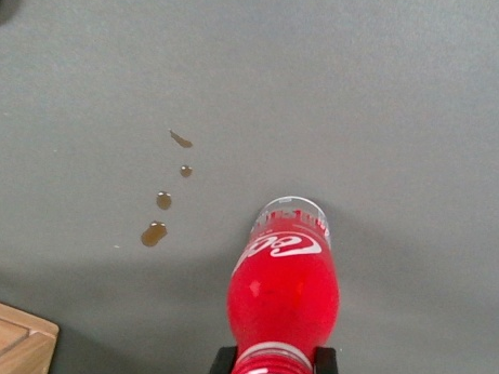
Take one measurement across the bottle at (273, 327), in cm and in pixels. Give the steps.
Actual size ≈ 4.2 cm
Edges: (231, 326), (331, 329)
Size in the image = √((331 - 231)² + (329 - 326)²) = 100 px
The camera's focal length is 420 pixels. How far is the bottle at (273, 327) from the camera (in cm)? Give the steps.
Distance = focal length × actual size / size in the image = 420 × 4.2 / 100 = 17.6 cm
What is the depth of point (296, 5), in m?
0.272
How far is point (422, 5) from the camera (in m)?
0.270
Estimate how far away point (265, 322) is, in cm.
15.4
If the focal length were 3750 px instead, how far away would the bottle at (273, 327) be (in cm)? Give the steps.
Distance = focal length × actual size / size in the image = 3750 × 4.2 / 100 = 157.5 cm
